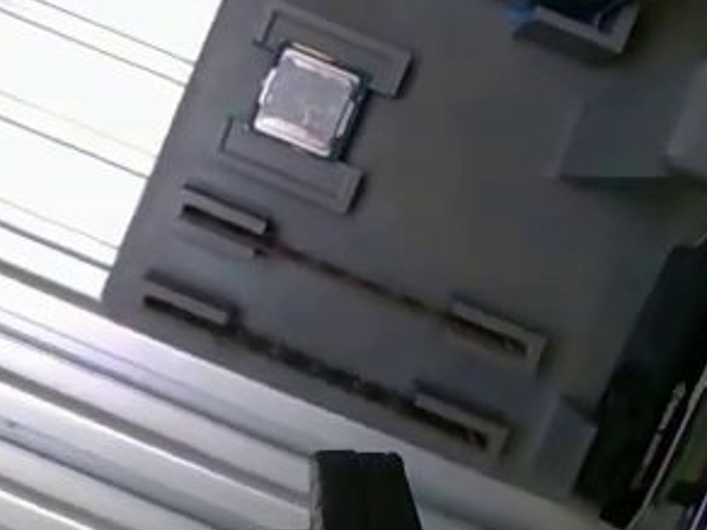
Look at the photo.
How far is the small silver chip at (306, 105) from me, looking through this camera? approx. 35.5 cm
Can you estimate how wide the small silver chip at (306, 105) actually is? approx. 3.5 cm
